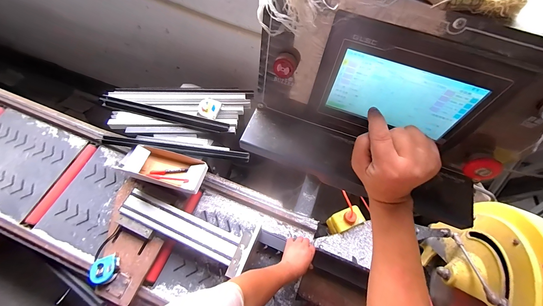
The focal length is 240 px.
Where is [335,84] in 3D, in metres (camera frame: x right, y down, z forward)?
(0.082, -0.089, 0.308)

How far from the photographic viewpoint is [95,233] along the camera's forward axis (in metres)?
0.77

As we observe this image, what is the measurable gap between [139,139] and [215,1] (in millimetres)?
571

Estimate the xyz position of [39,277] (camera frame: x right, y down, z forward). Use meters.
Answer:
(-1.394, 0.749, 1.434)

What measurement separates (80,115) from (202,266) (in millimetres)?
1678

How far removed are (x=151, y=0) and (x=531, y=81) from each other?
3.561 feet

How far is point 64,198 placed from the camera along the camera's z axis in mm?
819

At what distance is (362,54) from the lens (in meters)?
0.27

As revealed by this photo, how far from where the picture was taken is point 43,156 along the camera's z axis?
88.6cm

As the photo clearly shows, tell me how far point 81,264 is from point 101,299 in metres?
0.15

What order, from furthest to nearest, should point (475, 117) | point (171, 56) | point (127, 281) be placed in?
point (171, 56), point (127, 281), point (475, 117)

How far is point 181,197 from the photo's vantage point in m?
0.77

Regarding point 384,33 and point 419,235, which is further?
point 419,235

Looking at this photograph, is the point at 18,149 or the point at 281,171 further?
the point at 281,171

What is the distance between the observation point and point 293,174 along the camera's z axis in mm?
1306

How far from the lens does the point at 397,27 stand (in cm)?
23.3

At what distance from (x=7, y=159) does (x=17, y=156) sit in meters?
0.03

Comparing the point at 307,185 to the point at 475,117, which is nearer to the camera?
the point at 475,117

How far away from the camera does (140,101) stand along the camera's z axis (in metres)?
0.84

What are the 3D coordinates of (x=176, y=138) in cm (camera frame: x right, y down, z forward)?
(-31.4, -4.9, 78.9)

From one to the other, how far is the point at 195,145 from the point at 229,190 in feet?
0.62

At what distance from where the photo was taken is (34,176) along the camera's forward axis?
855 millimetres

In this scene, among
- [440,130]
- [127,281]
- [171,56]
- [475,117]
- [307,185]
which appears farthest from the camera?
[171,56]
